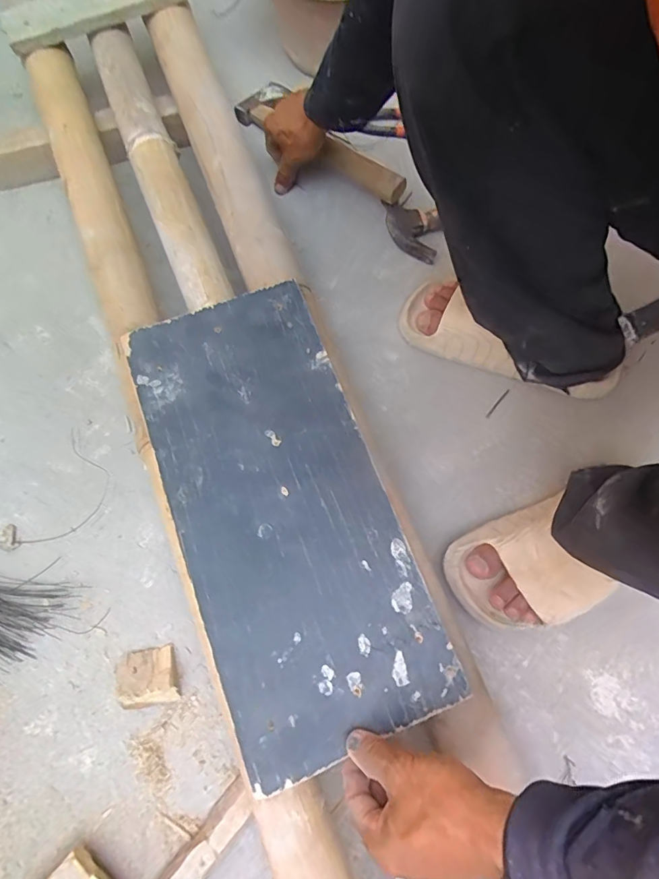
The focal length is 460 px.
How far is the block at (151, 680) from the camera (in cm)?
49.1
